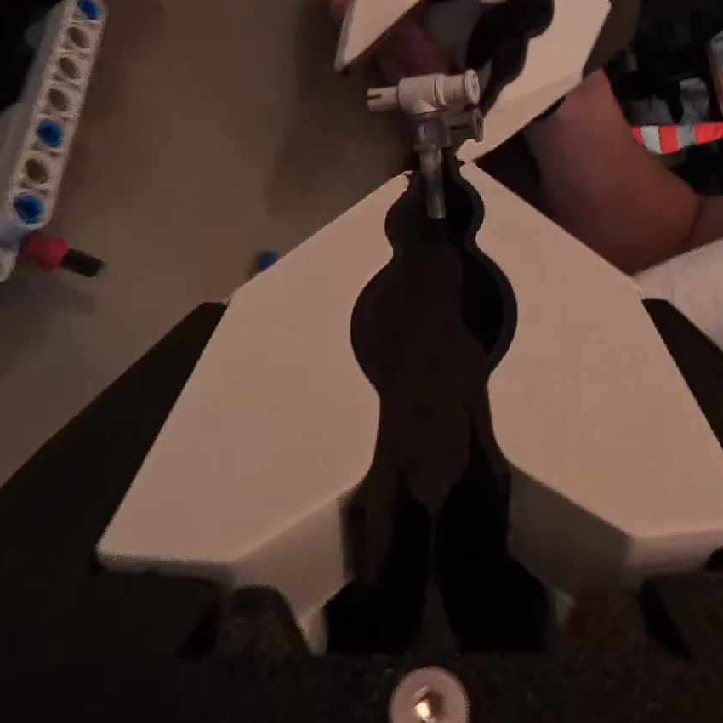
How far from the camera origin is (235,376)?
87 mm

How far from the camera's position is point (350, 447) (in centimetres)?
7.8

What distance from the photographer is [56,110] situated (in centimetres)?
13.4

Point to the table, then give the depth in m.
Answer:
(194, 126), 0.214 m

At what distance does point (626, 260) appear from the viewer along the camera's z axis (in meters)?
0.43

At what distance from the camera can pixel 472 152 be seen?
0.18m

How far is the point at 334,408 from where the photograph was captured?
0.08 m
